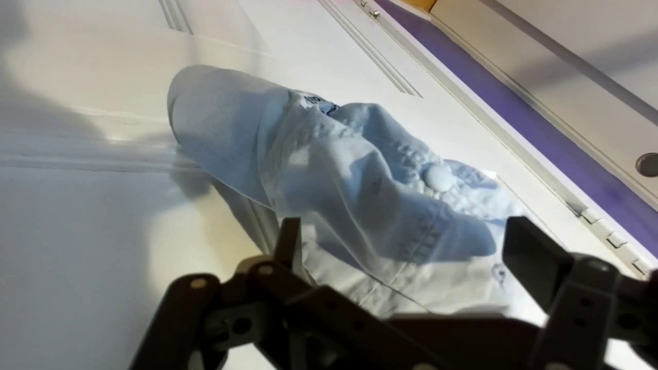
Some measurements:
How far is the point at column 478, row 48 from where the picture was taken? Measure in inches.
Approximately 47.4 inches
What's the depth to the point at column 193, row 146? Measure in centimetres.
Approximately 24.8 centimetres
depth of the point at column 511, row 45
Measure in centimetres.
Approximately 113.0 centimetres
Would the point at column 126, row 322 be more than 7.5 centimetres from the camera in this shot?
Yes
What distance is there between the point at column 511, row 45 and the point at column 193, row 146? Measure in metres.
Approximately 1.154 metres
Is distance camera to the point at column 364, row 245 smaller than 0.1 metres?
No
